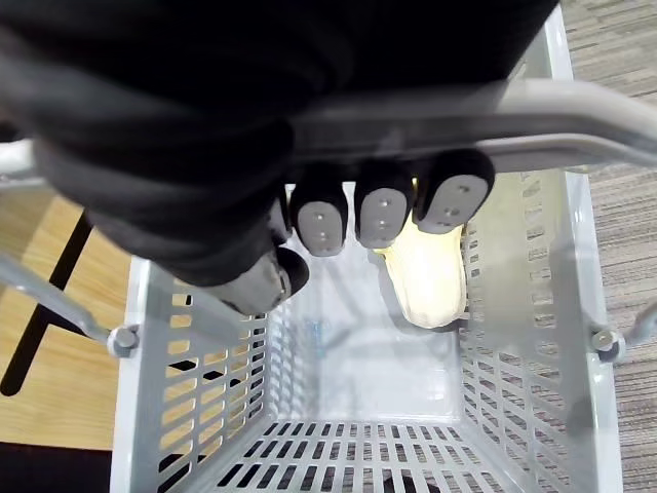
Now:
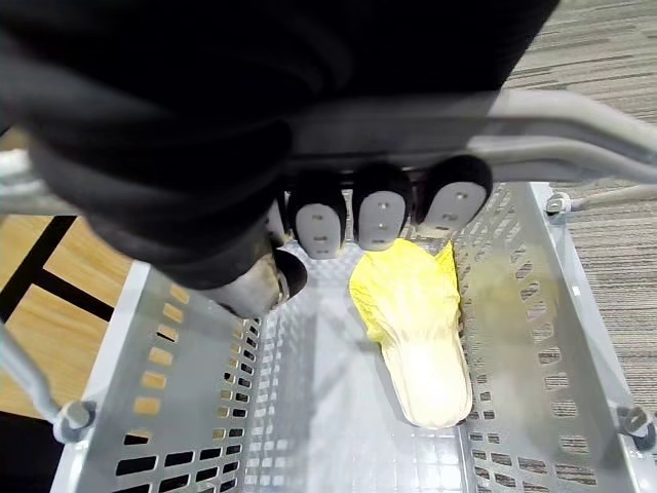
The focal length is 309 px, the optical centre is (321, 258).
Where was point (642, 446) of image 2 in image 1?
[604, 358]
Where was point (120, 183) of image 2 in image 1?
on the gripper
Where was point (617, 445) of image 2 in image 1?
[585, 360]
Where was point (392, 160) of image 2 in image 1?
on the gripper
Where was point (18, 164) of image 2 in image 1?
on the gripper
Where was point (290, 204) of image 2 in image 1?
on the gripper
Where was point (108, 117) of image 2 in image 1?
on the gripper
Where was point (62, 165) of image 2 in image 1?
on the gripper
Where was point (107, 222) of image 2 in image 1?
on the gripper
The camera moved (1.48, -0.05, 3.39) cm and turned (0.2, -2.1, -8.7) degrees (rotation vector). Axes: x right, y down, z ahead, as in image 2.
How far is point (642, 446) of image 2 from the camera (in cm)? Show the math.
Match in image 1: (604, 358)
Lens distortion: too large to triangulate
Depth ≈ 11.5 cm
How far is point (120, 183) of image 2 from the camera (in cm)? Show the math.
Match in image 1: it moves with the camera, so can't triangulate
Depth ≈ 4.6 cm
